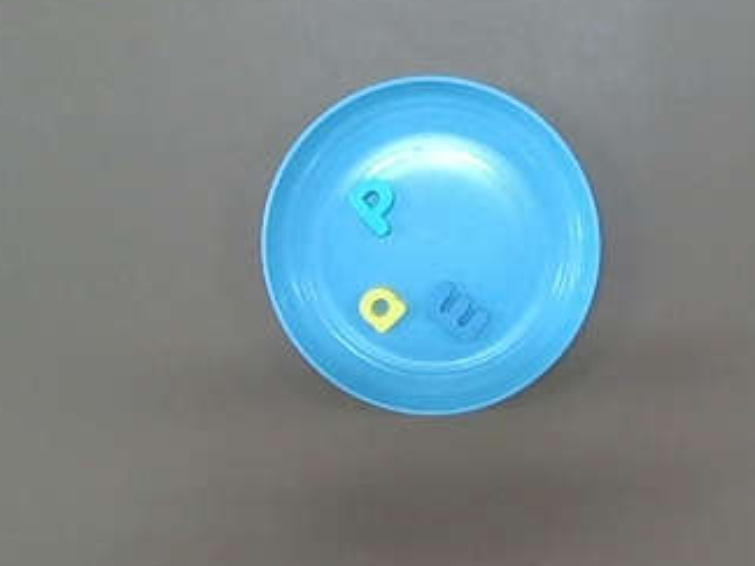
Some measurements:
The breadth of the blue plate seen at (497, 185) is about 19.7 centimeters.
